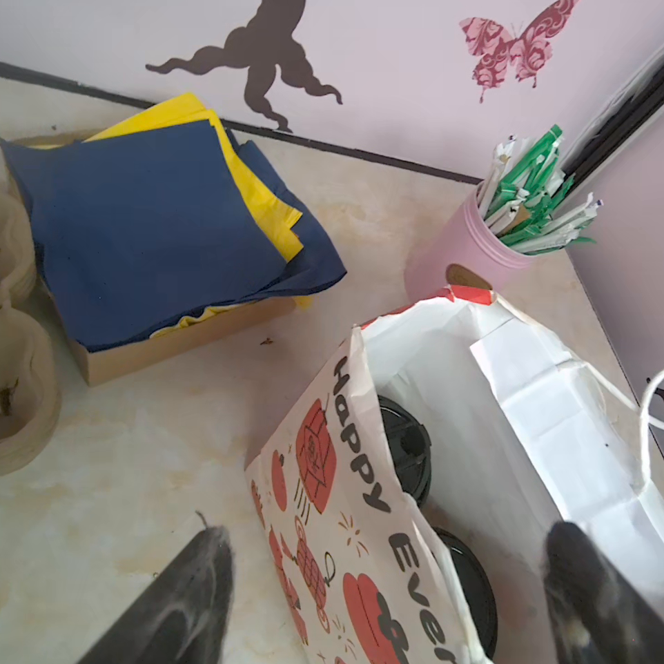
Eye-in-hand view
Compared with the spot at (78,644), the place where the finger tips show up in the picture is higher.
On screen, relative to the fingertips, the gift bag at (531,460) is higher.
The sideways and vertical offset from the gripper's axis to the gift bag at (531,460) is 0.092 meters to the right and 0.125 meters down.
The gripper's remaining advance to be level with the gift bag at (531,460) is 0.146 meters.
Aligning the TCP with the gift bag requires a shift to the right.
